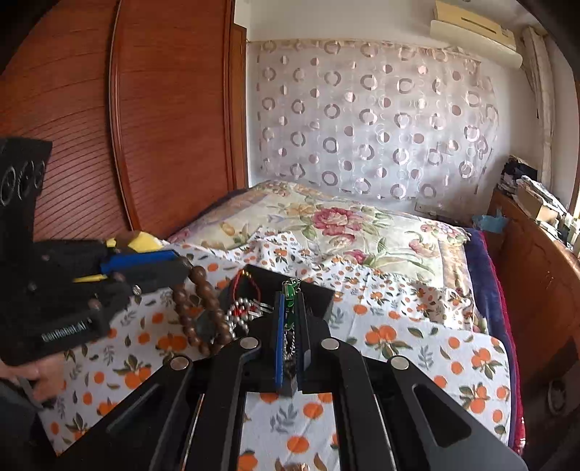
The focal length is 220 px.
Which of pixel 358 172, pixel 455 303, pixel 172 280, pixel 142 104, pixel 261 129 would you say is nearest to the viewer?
pixel 172 280

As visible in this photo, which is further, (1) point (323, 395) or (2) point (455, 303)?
(2) point (455, 303)

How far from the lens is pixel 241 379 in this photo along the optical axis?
2.53 inches

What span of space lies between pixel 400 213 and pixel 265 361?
1.313 metres

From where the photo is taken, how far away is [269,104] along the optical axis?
73.45 inches

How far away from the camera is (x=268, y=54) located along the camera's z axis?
157.3cm

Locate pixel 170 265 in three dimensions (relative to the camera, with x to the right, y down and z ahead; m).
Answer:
(-0.076, 0.013, 0.129)

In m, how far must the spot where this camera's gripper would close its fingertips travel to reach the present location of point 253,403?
0.152

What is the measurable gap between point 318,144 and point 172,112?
1.412 metres

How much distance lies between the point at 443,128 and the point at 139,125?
2048 millimetres

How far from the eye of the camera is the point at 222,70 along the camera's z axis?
3.075 feet

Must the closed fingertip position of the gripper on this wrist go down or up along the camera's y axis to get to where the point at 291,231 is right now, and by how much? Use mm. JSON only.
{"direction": "up", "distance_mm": 95}

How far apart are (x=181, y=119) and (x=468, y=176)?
2119mm

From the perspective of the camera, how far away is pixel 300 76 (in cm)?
160.8

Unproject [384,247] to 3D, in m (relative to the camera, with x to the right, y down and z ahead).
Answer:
(0.419, 0.014, 0.915)

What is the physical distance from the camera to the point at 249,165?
2.294 m

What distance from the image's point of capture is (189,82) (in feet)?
2.591

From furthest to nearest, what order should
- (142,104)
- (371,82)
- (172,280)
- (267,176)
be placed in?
(267,176), (371,82), (142,104), (172,280)

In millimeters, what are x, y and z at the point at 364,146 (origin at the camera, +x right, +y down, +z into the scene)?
(663, -856, 1732)

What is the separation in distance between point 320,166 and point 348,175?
28.6cm

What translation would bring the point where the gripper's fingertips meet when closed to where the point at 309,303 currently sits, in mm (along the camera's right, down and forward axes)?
(26, 39, 148)

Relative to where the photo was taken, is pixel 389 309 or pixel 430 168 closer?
pixel 389 309

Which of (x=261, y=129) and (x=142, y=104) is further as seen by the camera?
(x=261, y=129)

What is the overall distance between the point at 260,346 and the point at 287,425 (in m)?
0.172

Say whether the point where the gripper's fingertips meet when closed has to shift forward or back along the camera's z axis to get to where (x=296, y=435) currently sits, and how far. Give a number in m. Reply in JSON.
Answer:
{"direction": "forward", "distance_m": 0.032}

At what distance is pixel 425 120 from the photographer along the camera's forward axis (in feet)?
4.499

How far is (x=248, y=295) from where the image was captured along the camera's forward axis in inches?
12.10
